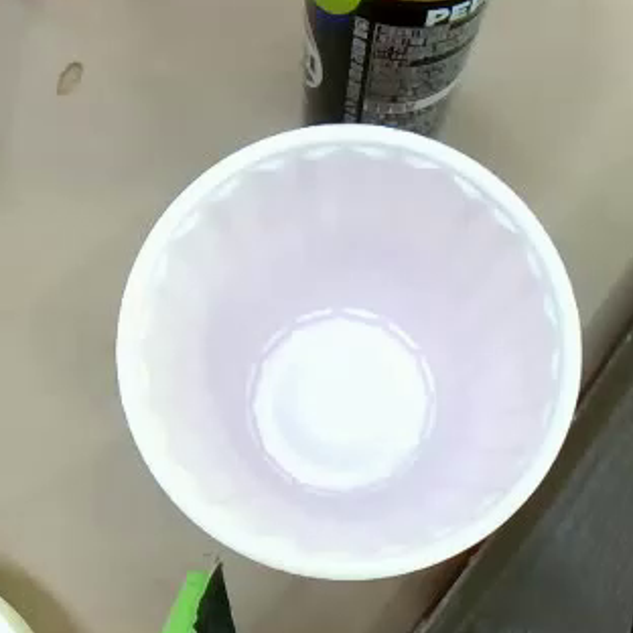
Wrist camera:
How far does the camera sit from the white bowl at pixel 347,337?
Roughly 24.2 cm
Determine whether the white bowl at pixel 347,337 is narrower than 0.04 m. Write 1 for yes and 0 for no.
0
